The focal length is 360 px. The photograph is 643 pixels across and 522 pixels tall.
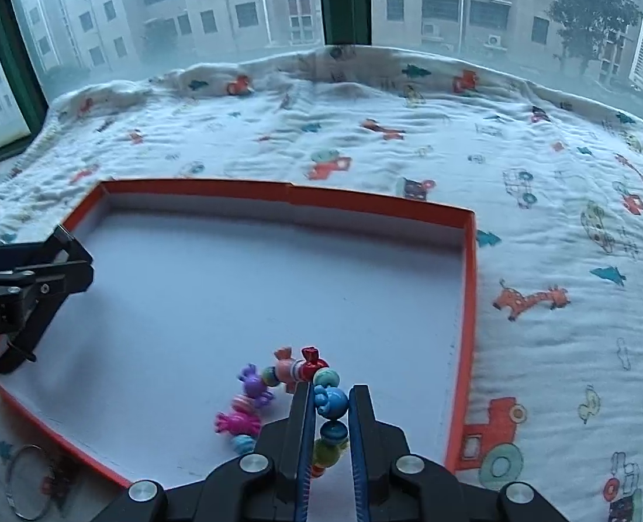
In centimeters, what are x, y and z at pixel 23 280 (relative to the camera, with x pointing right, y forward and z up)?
(-15.0, 13.5, -0.5)

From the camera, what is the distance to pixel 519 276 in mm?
196

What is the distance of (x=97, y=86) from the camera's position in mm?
446

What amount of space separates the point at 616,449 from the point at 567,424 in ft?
0.117

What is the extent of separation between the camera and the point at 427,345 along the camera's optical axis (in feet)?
0.559

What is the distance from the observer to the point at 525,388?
149 millimetres

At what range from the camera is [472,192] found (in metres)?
0.252

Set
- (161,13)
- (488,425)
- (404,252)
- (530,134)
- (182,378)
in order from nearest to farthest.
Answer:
1. (488,425)
2. (182,378)
3. (404,252)
4. (530,134)
5. (161,13)

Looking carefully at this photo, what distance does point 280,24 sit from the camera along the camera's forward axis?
1.287ft

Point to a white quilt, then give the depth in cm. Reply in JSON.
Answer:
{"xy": [590, 246], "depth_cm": 20.8}

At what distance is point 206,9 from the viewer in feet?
1.261

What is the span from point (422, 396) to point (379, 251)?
0.310 ft

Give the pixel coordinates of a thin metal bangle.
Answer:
(28, 486)

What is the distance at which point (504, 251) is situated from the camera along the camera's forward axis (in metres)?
0.211

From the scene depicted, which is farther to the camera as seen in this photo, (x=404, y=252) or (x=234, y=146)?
(x=234, y=146)

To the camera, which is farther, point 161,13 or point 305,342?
point 161,13

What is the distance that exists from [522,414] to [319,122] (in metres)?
0.301

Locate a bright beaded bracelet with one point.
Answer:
(279,392)

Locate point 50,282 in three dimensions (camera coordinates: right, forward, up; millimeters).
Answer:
(-147, 154, -7)

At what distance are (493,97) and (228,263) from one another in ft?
1.145
